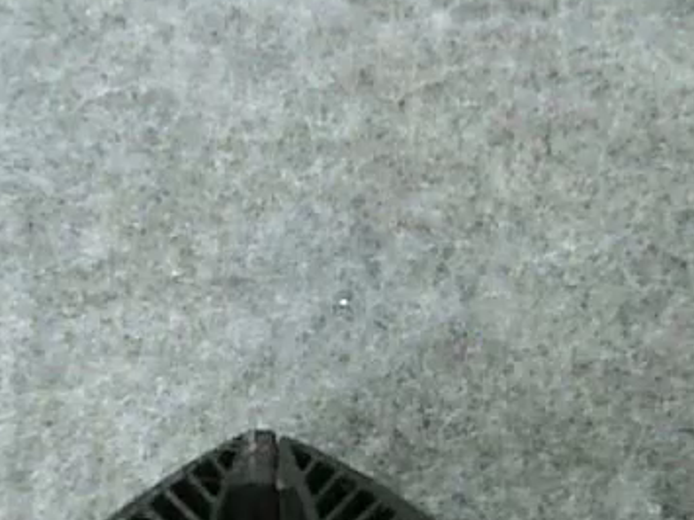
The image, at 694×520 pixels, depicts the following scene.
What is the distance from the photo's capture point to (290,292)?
13.7 cm

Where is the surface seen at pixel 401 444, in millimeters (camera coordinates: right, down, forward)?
(8, 28, 132)

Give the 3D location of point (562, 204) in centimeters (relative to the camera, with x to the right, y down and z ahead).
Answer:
(3.2, -0.8, 13.4)

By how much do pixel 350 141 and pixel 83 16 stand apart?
4.9cm

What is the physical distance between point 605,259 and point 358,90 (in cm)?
4.5

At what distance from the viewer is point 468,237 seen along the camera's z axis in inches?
5.31

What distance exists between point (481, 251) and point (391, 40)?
36 millimetres

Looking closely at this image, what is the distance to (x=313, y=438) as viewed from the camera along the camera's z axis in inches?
5.24

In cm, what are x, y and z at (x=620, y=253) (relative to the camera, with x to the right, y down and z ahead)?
(4.0, -0.1, 13.2)

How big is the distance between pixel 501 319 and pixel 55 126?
7.7cm

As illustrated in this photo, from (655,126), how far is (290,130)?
0.179 ft

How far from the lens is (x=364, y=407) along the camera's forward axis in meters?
0.13

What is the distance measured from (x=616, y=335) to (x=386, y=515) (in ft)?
0.15

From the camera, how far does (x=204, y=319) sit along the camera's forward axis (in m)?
0.14

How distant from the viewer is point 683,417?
12.9cm

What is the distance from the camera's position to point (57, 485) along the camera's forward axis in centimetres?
13.6

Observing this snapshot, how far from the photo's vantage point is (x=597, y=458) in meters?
0.13

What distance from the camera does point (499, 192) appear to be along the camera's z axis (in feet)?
0.44
